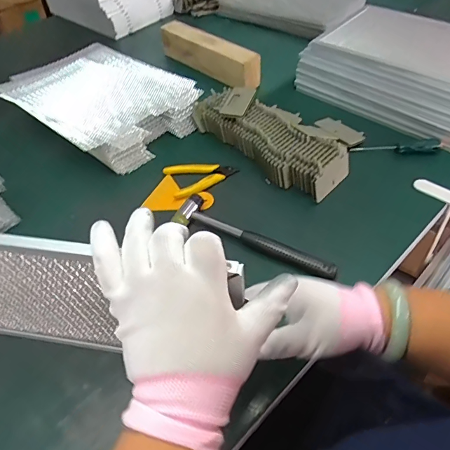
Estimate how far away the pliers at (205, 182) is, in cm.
63.4
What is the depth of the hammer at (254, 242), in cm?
54.1
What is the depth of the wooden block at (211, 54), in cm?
86.4
